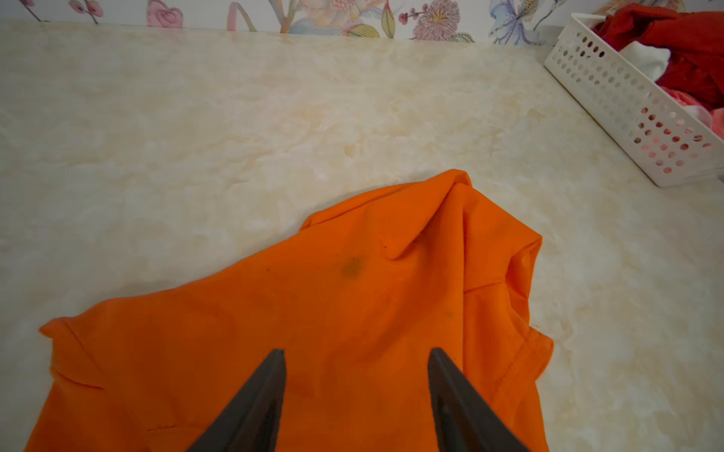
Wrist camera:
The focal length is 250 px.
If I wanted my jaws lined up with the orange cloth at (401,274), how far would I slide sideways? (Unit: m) My estimate is 0.03 m to the right.
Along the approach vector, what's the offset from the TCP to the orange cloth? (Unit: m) The orange cloth: 0.10 m.
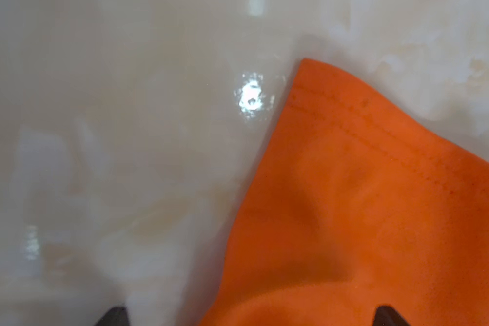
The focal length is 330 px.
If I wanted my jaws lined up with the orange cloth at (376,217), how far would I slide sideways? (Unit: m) My estimate is 0.04 m to the right.
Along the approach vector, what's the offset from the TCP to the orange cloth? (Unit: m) The orange cloth: 0.03 m.
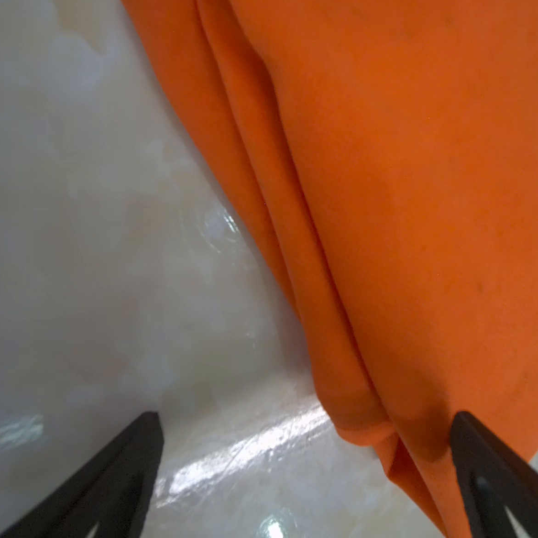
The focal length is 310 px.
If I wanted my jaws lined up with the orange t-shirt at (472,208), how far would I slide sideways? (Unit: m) My estimate is 0.06 m to the right.
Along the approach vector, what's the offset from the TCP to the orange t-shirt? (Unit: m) The orange t-shirt: 0.04 m.
